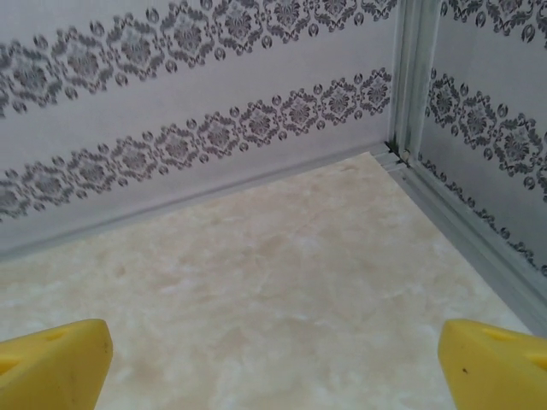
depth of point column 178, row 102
~412 millimeters
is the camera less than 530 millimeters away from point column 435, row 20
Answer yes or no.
yes
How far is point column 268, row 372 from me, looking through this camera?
~295 millimeters
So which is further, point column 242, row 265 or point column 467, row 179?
point column 467, row 179
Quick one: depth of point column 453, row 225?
~392 millimeters
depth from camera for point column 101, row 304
~354 millimeters
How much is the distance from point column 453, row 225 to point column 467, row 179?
~97 millimeters
